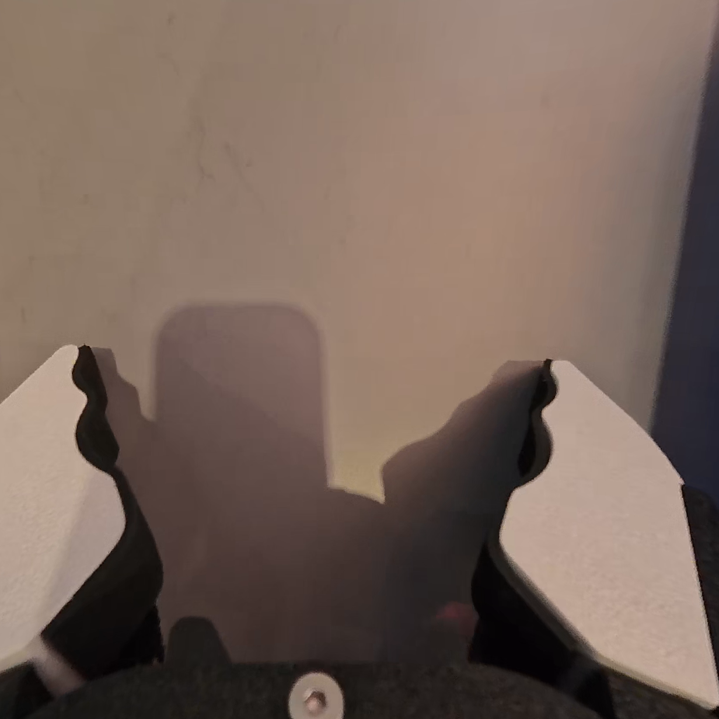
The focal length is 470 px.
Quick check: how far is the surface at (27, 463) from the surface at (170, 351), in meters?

0.060 meters

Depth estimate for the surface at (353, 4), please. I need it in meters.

0.163 meters

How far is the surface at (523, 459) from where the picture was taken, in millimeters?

111 millimeters

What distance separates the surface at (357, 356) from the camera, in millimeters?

139 millimeters

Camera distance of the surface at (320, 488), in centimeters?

13.0 centimeters

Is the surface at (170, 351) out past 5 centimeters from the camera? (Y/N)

Y

